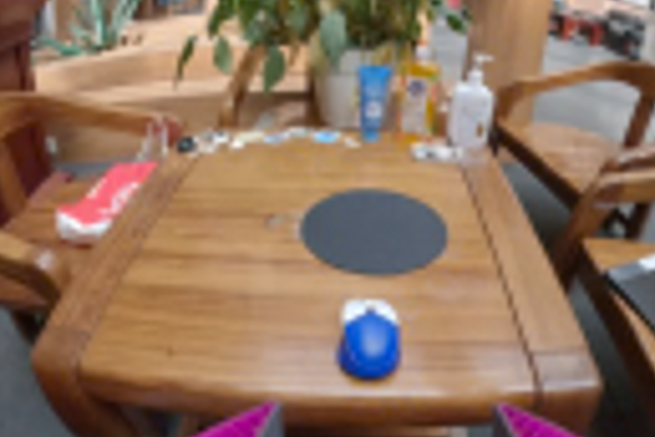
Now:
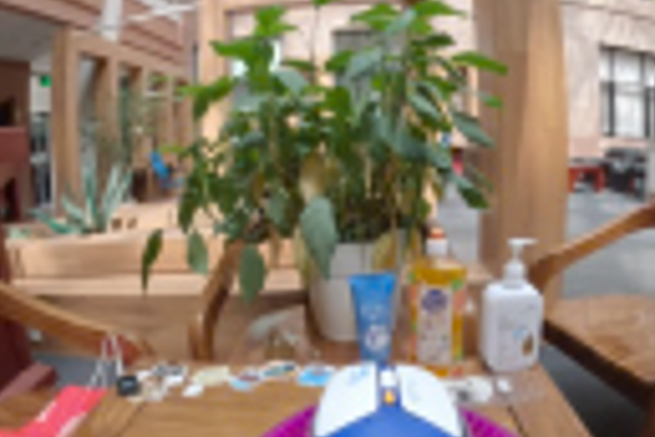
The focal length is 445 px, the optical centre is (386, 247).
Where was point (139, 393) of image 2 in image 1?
[195, 149]
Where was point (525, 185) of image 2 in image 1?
[510, 23]
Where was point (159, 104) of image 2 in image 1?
out of view
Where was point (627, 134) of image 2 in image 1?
[632, 1]
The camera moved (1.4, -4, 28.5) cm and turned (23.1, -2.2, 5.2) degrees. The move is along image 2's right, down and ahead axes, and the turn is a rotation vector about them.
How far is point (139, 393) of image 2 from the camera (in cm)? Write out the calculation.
Same point in image 1: (195, 149)
Lens distortion: too large to triangulate
Estimated depth ≈ 57.0 cm
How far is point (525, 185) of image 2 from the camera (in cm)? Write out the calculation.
Same point in image 1: (510, 23)
Lens distortion: too large to triangulate
Estimated depth ≈ 164.6 cm
